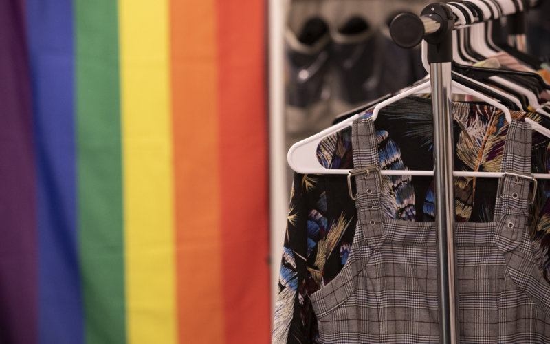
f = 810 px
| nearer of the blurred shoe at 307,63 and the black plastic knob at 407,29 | The black plastic knob. |
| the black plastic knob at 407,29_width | 4.0 cm. |
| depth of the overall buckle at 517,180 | 112.9 cm. |
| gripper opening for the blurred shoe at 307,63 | 9.1 cm. |
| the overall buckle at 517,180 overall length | 4.9 cm. |
